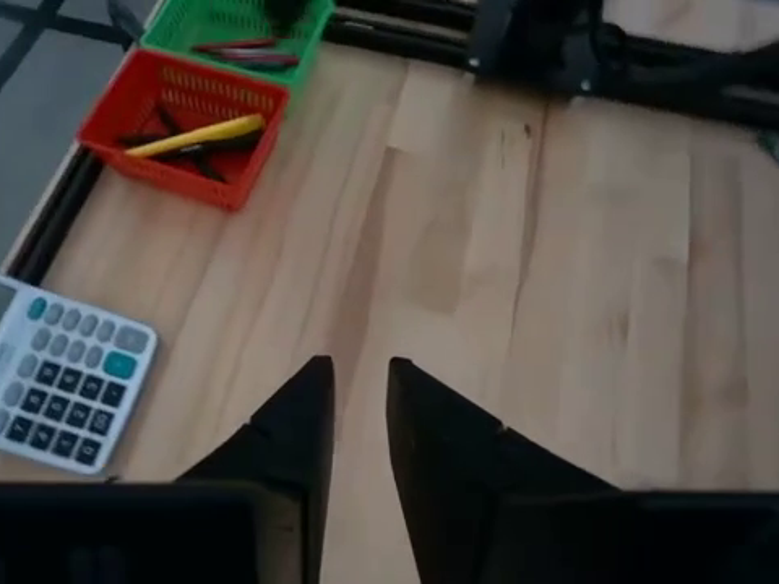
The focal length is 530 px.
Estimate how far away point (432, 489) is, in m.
0.077
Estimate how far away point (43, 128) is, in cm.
156.2
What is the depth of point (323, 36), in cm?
54.8
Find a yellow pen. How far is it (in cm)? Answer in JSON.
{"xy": [231, 128], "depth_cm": 46.8}
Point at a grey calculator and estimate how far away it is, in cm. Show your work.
Pixel: (33, 365)
Edges: (3, 448), (55, 294)
Size in pixels = sqrt((55 - 3)**2 + (448 - 294)**2) = 163 px
Real size ~ 11.7 cm
Depth = focal length * real size / size in pixels = 530 * 11.7 / 163 = 38.0 cm
